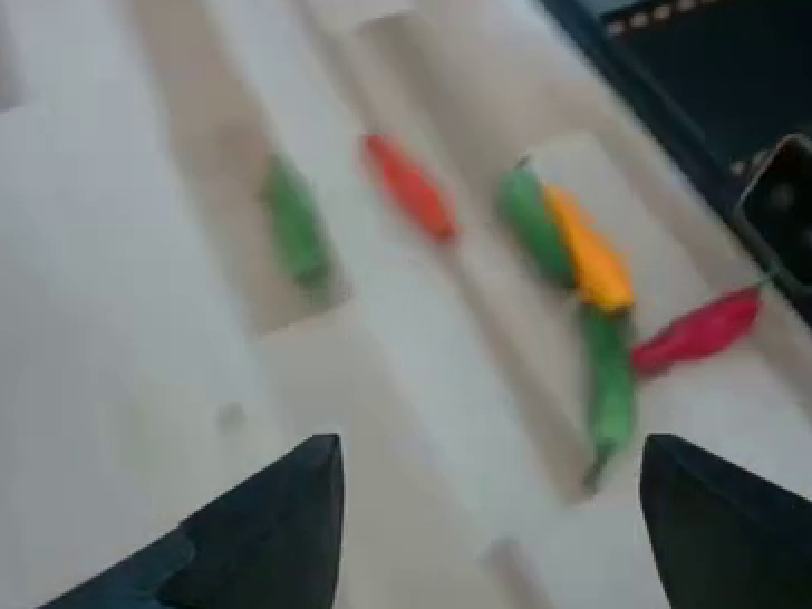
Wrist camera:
Tell the distance of the fingers tips to the red chili at (703,331).
16.5cm.
